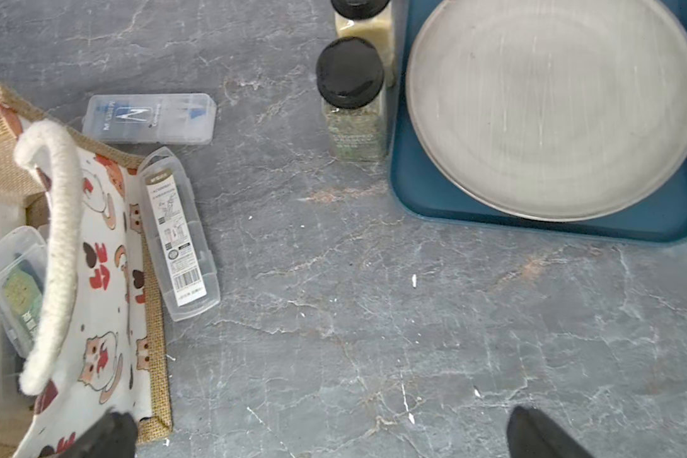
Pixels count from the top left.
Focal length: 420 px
- Which way must the pale round plate at pixel [555, 88] move to reach the label, left or right? Format: JSON
- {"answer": "left"}
- To be placed on the pale round plate at pixel [555, 88], does the label have to go down or up in the frame? Format: JSON
- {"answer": "up"}
